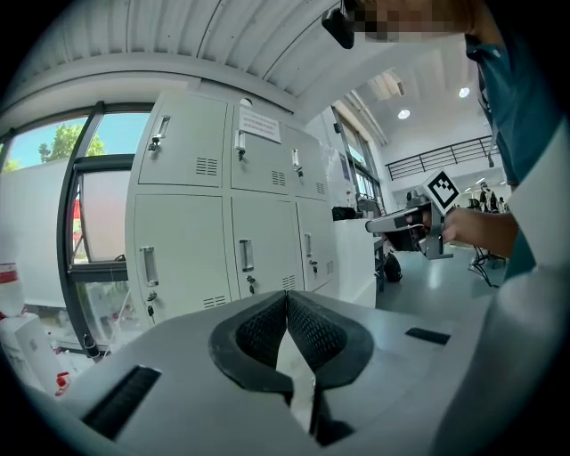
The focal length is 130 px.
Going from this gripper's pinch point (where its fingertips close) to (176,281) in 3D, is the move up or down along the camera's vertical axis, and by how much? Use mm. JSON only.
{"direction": "down", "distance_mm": 109}

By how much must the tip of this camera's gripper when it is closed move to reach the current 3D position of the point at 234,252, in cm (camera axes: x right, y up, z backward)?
(-17.9, -3.6, -32.4)

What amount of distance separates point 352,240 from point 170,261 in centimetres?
91.9

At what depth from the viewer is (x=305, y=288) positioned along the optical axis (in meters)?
0.60

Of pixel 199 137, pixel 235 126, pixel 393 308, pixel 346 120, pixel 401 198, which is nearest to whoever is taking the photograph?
pixel 199 137

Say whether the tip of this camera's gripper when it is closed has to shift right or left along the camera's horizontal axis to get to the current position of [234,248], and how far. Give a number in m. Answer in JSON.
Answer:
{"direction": "left", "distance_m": 0.179}

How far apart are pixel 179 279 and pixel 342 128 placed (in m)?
4.62

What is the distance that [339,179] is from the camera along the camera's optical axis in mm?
1149

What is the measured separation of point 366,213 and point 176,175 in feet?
8.49

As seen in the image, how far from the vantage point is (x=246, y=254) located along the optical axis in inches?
17.97

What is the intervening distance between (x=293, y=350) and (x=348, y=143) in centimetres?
448.0

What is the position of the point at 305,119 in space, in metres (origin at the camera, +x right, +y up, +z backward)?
(0.276, 1.490, -1.576)

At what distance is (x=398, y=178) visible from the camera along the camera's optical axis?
5.07 metres

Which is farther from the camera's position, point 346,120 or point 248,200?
point 346,120

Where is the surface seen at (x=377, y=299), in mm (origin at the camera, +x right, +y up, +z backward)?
(1235, -989, -1466)

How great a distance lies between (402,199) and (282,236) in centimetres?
710.9

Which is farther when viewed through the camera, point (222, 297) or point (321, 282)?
point (321, 282)

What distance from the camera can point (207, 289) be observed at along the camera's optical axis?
1.189 feet

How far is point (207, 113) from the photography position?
1.333ft

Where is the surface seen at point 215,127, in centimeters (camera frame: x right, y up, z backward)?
(-27.7, 39.0, -42.5)

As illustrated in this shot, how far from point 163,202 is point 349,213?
0.94 meters

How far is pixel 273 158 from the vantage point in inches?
23.07

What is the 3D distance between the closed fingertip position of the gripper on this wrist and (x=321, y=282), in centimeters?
64.8

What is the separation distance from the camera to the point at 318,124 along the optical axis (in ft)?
6.11

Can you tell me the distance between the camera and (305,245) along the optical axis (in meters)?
0.64

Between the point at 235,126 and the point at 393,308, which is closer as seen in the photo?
the point at 235,126

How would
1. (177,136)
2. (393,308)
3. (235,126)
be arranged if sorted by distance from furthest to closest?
(393,308) > (235,126) > (177,136)
